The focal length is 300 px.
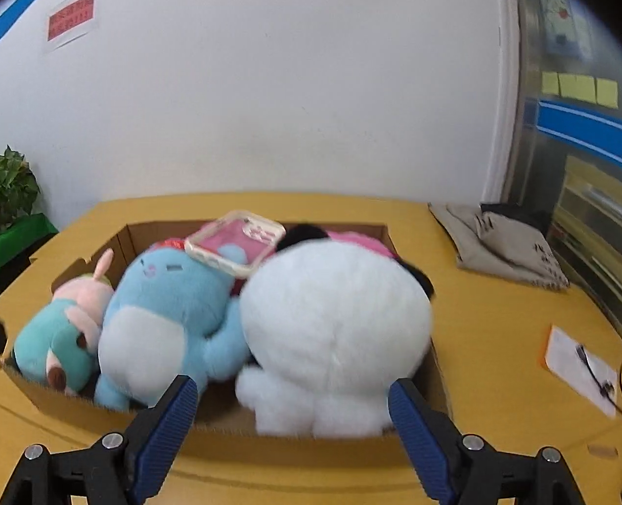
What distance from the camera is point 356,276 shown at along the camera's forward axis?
0.694ft

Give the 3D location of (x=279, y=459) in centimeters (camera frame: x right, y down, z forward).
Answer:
(-2.3, 16.0, 18.9)

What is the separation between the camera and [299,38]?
692mm

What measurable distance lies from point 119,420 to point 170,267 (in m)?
0.144

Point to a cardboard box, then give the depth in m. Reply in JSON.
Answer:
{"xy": [222, 421], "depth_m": 0.242}

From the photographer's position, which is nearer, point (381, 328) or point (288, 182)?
point (381, 328)

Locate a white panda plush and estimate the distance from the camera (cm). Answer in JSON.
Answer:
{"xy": [334, 331], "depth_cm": 19.5}

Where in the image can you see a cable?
(583, 355)

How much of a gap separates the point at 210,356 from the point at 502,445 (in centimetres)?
31.9

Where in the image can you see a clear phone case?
(236, 243)

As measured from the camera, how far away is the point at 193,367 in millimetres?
228

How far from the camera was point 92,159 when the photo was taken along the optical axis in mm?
802

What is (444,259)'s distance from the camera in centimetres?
57.0

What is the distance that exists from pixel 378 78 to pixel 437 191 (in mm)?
415

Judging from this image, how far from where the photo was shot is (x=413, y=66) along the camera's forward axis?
732mm

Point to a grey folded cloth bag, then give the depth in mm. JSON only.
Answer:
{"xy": [500, 248], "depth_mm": 551}

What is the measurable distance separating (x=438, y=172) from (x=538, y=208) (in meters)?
0.362

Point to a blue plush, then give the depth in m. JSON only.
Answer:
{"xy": [168, 321], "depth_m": 0.230}

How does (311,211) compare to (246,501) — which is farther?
(311,211)

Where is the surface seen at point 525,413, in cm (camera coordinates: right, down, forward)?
(26.6, 18.0, 25.0)

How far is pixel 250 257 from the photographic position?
31.8 centimetres

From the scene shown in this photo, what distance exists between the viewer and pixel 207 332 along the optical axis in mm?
252

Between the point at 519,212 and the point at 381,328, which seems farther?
the point at 519,212
